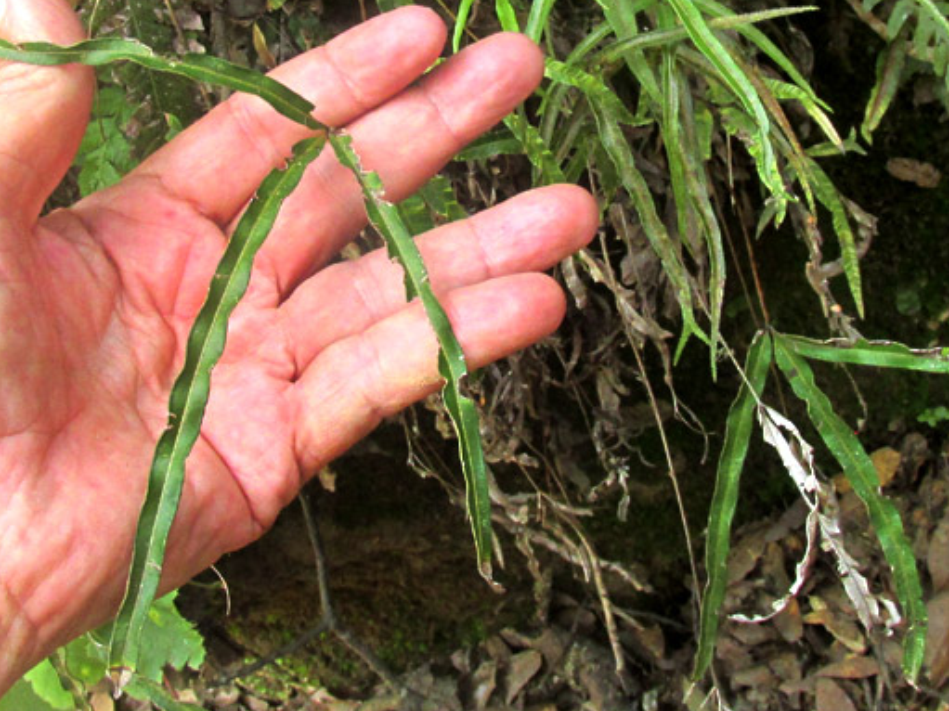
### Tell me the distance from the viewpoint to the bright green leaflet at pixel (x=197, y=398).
34.9 cm.

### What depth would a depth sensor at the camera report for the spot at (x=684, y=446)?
55.7 cm.

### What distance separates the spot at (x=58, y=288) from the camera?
37.9 cm.

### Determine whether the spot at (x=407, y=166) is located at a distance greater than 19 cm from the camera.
Yes.

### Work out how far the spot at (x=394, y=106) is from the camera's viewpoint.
39.9 cm.

